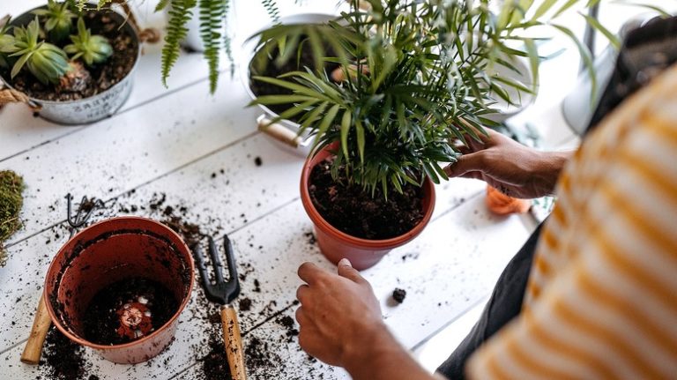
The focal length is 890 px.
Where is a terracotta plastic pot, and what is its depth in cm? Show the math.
Location: (113, 266)
Edge pixels: (48, 310), (185, 245)
Span in pixels = √((185 − 48)² + (310 − 245)²) = 152 px
Real span ≈ 16.3 cm
Depth = focal length × real span / span in pixels = 890 × 16.3 / 152 = 95.4 cm
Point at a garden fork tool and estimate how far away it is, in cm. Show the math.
Location: (40, 311)
Edge pixels: (26, 362), (85, 197)
Span in pixels = √((85 − 26)² + (362 − 197)²) = 175 px
Real span ≈ 19.0 cm
Depth = focal length × real span / span in pixels = 890 × 19.0 / 175 = 96.6 cm
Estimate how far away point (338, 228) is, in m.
0.97
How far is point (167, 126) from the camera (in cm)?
112.4
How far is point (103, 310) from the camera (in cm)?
99.4
